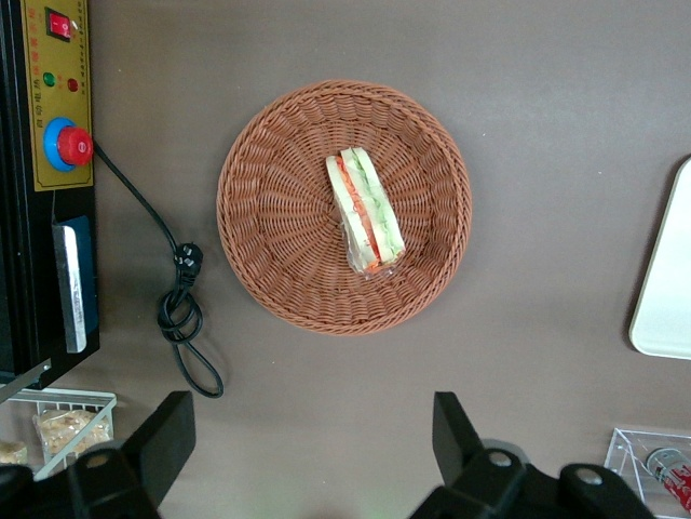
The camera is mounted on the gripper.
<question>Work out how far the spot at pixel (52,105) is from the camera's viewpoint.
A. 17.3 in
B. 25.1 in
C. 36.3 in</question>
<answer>A.</answer>
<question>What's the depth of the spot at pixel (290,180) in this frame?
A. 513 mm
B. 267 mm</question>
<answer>A.</answer>
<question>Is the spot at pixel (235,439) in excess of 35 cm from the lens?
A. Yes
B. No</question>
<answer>A.</answer>
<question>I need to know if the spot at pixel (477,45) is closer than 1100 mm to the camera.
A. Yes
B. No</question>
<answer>A.</answer>
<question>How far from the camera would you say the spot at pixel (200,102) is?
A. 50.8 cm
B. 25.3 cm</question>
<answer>A.</answer>
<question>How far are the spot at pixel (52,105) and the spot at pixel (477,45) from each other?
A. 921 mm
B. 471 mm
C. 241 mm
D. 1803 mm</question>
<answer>B.</answer>
